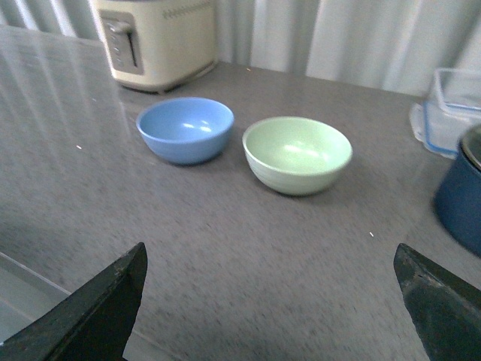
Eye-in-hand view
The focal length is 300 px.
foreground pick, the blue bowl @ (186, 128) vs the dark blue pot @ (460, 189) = dark blue pot
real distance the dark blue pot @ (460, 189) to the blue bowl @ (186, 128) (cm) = 37.5
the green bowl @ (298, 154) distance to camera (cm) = 43.5
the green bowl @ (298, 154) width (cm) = 12.6
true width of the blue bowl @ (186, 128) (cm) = 12.3
